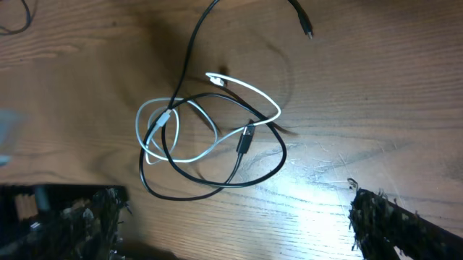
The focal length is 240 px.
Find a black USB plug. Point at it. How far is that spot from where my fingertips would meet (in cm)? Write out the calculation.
Where the fingertips would meet: pixel (228, 214), depth ≈ 9.5 cm
Black USB plug: pixel (248, 133), depth ≈ 31.5 cm
Forward = object depth - fingertip depth = 31.5 - 9.5 = 22.0 cm
Right of the fingertips ≈ 2.6 cm
Down from the fingertips ≈ -2.9 cm
Total distance = √(forward² + right² + down²) = √(22.0² + 2.6² + (-2.9)²) = 22.3 cm
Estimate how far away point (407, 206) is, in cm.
25.8
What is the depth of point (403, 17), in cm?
23.1
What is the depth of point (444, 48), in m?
0.224
